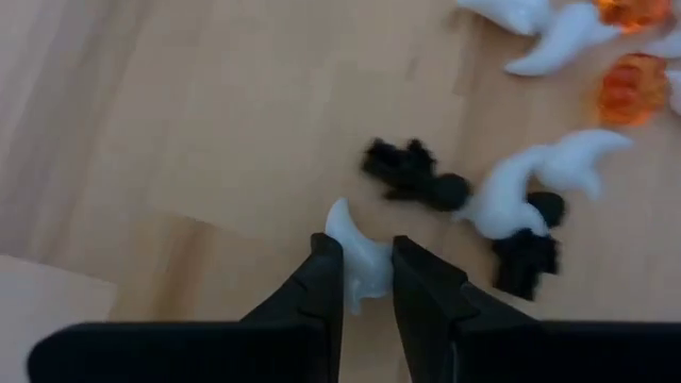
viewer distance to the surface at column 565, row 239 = 12 cm
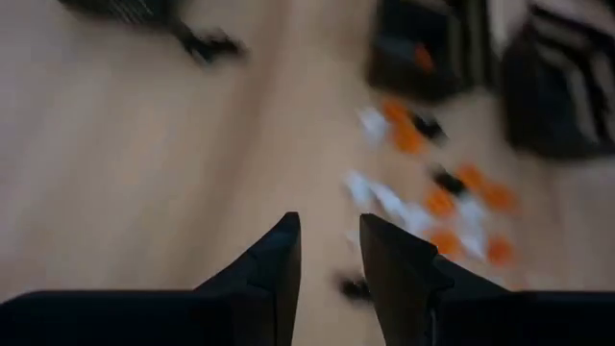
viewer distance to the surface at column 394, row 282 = 8 cm
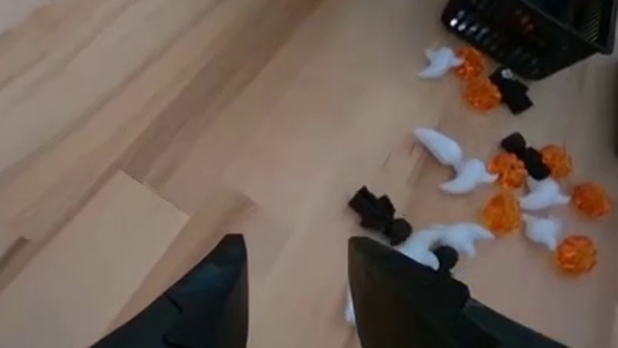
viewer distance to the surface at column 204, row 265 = 9 cm
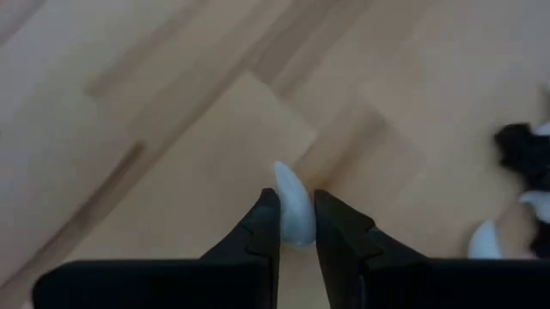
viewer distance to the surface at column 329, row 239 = 8 cm
